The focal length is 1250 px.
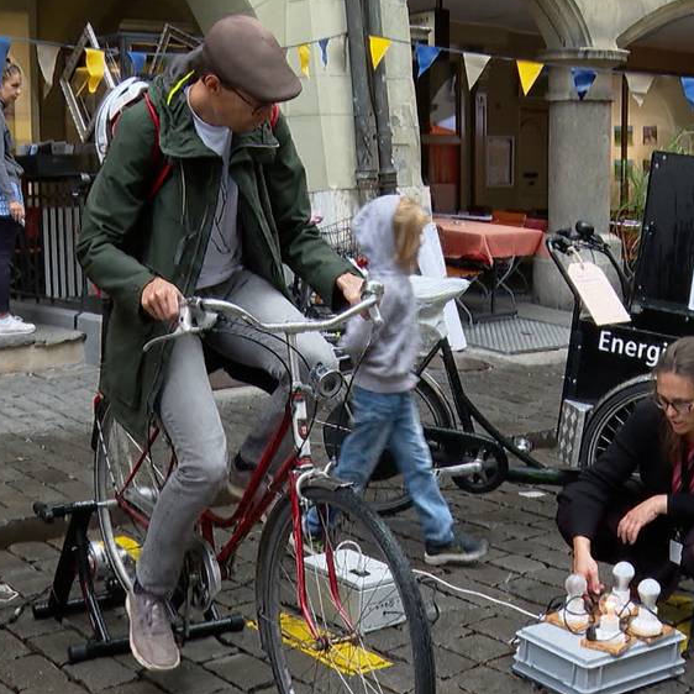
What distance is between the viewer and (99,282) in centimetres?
331

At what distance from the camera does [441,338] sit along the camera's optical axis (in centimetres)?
531

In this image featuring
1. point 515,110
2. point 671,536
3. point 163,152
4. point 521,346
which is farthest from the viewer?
point 515,110

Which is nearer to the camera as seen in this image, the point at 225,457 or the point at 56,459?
the point at 225,457

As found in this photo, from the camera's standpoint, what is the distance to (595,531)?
4.16 meters

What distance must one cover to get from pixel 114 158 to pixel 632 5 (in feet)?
33.3

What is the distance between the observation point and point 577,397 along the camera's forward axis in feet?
18.0

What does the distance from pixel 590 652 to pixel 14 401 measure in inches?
199

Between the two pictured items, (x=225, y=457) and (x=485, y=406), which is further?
(x=485, y=406)

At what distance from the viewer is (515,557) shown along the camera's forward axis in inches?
195

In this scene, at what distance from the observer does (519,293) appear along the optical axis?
13197mm

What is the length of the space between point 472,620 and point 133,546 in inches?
47.4

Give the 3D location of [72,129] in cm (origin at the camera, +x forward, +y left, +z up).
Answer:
(1313, 286, 227)

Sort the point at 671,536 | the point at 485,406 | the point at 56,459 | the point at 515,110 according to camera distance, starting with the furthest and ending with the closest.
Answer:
the point at 515,110
the point at 485,406
the point at 56,459
the point at 671,536

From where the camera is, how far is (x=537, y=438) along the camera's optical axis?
6973 mm

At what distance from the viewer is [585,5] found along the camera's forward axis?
12.1m

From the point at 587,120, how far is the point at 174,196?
9.52 meters

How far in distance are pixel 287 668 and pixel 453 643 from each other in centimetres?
92

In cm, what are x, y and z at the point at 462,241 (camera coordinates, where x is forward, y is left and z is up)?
(1138, -105, 96)

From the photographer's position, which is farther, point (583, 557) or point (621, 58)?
point (621, 58)

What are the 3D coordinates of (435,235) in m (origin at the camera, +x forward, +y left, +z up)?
(9.24, -0.65, 0.82)

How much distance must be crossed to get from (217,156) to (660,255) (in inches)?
108

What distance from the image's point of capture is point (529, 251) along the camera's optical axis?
11633 millimetres
